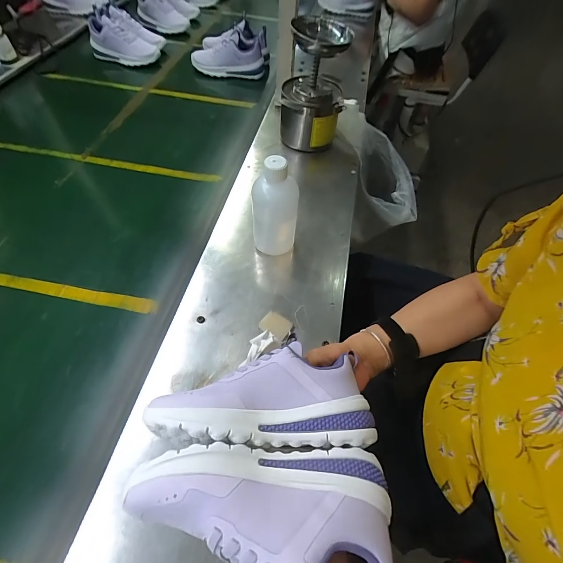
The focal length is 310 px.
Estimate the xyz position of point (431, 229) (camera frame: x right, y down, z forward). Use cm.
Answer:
(94.7, -32.6, 194.2)

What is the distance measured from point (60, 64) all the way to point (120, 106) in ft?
1.16

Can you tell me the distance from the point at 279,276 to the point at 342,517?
1.219 ft

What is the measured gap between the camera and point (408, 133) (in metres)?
1.73

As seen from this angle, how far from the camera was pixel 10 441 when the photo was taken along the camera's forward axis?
41.9 cm

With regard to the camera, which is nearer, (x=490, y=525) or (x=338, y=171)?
(x=490, y=525)

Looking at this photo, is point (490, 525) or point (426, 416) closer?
point (490, 525)

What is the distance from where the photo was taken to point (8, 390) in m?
0.45

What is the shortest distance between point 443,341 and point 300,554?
304 millimetres

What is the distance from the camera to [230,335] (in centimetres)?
48.0

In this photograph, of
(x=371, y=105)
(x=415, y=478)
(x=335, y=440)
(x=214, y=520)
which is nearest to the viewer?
(x=214, y=520)

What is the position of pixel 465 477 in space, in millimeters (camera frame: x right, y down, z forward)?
(204, 218, 343)

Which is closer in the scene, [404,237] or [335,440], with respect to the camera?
[335,440]

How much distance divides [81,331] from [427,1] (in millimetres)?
1890

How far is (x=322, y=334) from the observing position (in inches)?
19.51

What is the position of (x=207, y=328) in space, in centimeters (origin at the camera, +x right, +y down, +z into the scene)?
(-11.7, 7.5, 48.7)

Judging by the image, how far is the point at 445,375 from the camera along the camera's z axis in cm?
39.6

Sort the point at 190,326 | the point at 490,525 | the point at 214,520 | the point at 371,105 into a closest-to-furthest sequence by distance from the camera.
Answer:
the point at 214,520 → the point at 490,525 → the point at 190,326 → the point at 371,105

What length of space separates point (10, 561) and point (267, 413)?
1.167 feet

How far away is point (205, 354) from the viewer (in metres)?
0.46

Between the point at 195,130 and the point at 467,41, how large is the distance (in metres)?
1.82

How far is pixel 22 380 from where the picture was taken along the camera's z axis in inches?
17.94

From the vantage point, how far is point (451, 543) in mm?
359
